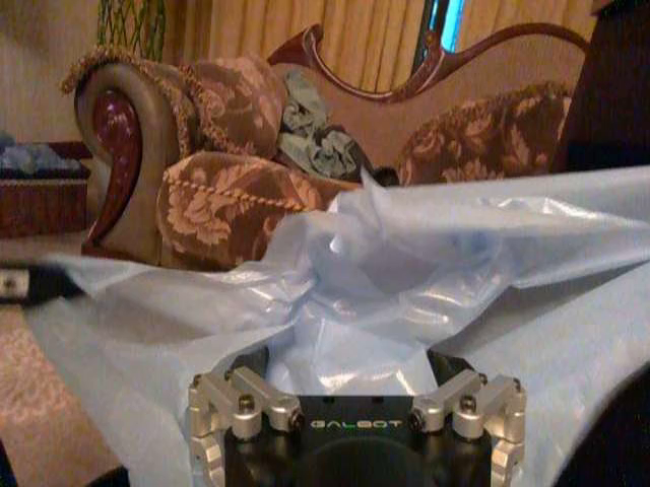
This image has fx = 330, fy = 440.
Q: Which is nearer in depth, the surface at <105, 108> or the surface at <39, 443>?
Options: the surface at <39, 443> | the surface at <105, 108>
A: the surface at <39, 443>
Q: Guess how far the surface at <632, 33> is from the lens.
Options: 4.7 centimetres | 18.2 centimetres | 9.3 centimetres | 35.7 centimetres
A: 35.7 centimetres
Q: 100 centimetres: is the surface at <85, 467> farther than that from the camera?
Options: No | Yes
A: No
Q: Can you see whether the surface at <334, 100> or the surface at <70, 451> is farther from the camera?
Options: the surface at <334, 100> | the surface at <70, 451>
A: the surface at <334, 100>
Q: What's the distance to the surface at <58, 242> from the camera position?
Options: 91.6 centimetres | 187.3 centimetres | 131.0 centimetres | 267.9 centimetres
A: 131.0 centimetres
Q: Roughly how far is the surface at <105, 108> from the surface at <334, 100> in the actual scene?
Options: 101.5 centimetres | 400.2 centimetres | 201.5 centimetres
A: 101.5 centimetres
